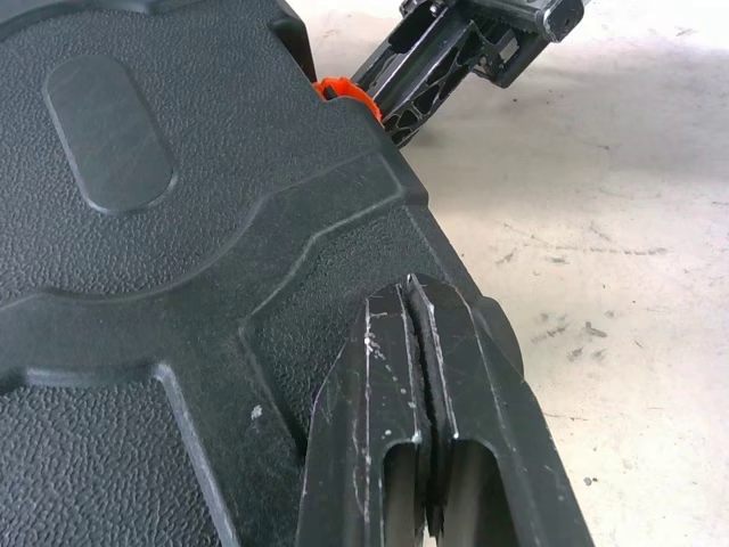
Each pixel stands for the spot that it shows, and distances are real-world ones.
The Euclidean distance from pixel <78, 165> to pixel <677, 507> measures 195 mm.
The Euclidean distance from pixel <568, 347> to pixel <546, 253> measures 37 mm.
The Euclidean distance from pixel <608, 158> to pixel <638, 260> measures 51 mm.
